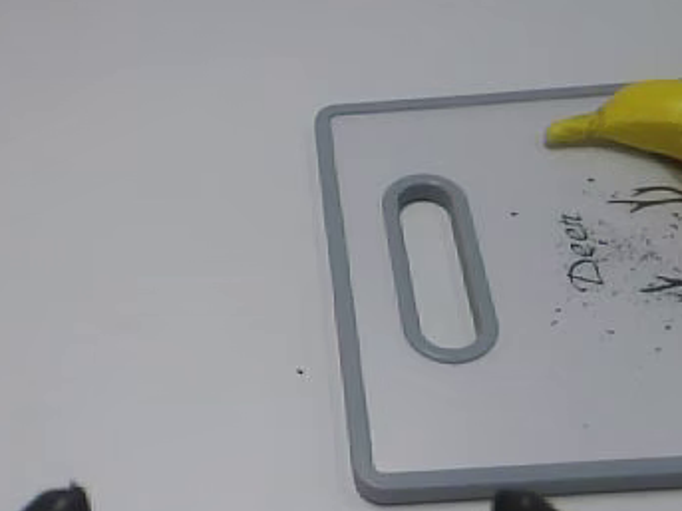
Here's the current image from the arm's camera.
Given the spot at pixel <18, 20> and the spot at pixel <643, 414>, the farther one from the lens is the spot at pixel <18, 20>.
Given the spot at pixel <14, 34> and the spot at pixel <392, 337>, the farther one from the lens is the spot at pixel <14, 34>.
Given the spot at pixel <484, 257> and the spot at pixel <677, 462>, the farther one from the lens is the spot at pixel <484, 257>.
